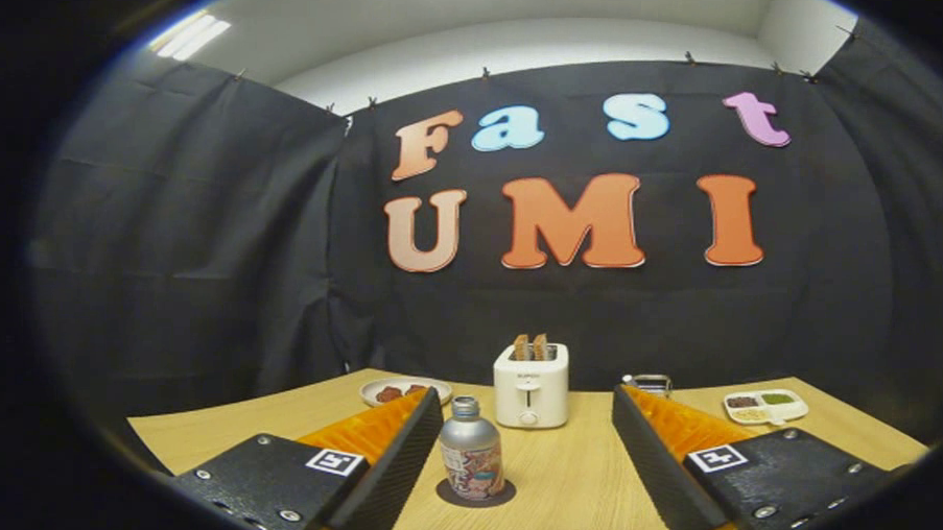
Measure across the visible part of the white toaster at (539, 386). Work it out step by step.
Real span ≈ 12.7 cm
Edge pixels: (494, 386), (567, 386)
Apparent span = 567 - 494 = 73 px
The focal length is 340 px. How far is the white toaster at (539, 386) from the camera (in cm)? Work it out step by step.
Depth = focal length × real span / apparent span = 340 × 12.7 / 73 = 59.2 cm
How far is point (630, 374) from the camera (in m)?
0.814
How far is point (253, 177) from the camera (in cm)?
76.3
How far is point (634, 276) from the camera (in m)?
0.819
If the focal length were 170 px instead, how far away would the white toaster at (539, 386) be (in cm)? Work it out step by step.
Depth = focal length × real span / apparent span = 170 × 12.7 / 73 = 29.6 cm
